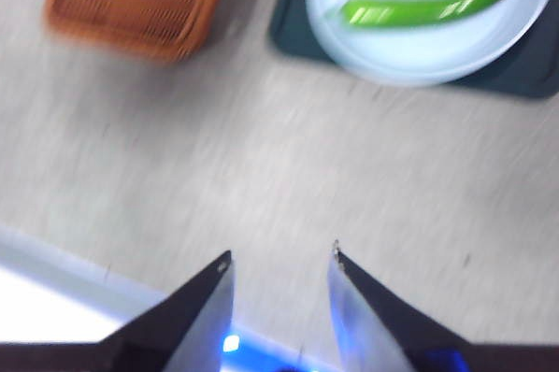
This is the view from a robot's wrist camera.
- Is a small rightward camera yaw a good way to centre the pepper near [365, 12]?
- yes
- For someone looking through this camera's viewfinder, is the brown wicker basket near [149, 7] on their left or right?
- left
- Someone directly in front of the camera, looking back at it, wants to face the dark green tray near [533, 69]. Should they turn left or right?
- left
